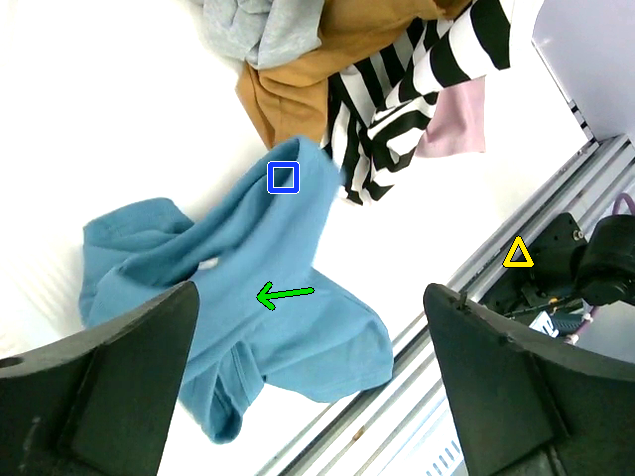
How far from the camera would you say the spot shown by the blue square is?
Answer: 12.7 inches
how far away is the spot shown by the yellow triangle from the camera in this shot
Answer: 19.7 inches
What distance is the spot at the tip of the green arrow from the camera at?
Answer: 12.2 inches
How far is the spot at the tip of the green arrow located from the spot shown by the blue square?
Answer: 4.0 inches
